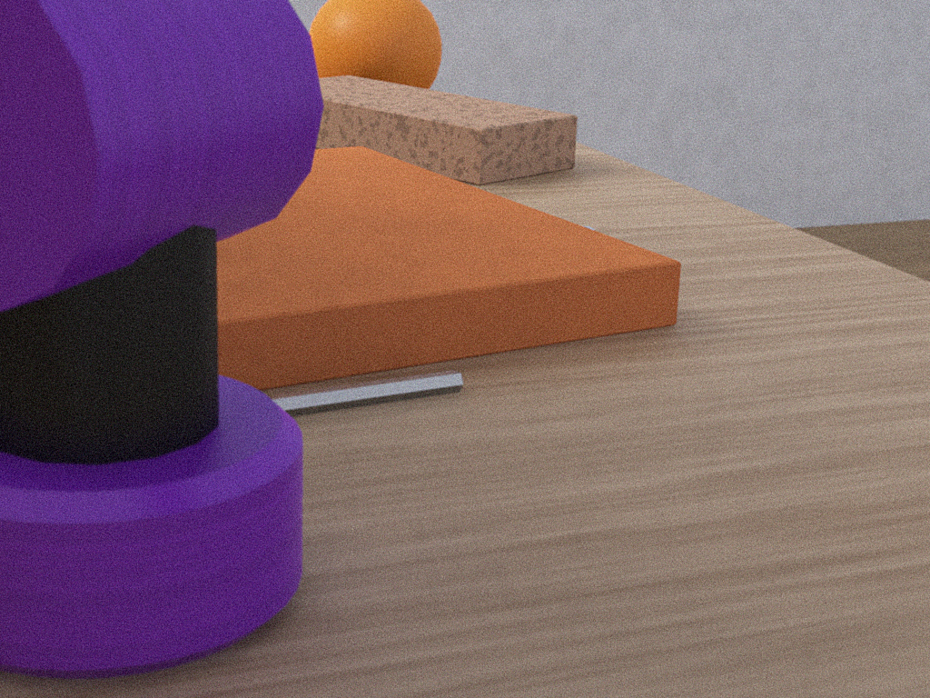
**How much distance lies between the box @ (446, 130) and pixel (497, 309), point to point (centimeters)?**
Approx. 25.5 cm

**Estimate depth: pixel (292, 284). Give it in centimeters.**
Approx. 43.2 cm

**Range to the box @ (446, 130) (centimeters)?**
Approx. 68.1 cm

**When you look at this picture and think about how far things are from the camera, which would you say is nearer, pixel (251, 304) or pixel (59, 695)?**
Pixel (59, 695)

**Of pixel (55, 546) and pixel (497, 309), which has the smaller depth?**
Pixel (55, 546)

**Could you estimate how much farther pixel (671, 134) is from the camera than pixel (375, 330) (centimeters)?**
Approx. 384.0 cm

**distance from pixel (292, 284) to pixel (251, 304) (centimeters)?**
Approx. 2.4 cm

